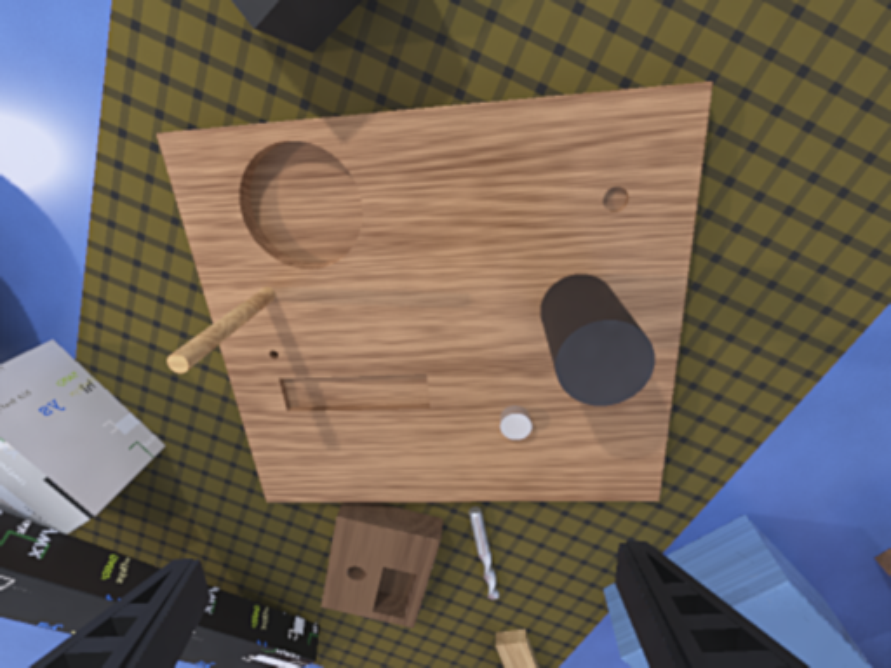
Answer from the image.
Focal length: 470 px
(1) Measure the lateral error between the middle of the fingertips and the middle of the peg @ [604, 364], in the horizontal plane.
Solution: 53 millimetres
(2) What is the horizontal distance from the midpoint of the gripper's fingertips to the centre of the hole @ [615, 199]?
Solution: 83 millimetres
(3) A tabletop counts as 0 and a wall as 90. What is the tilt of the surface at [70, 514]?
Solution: 0°
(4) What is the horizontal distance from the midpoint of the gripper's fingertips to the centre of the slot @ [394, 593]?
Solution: 161 millimetres
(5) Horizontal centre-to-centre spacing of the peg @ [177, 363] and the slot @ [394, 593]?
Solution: 181 millimetres
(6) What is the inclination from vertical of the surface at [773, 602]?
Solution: 89°
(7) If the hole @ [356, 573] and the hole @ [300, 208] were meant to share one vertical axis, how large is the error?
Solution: 197 millimetres
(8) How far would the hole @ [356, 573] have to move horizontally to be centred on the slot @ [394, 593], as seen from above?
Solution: 25 millimetres
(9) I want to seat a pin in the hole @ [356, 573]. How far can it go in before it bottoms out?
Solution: 5 millimetres
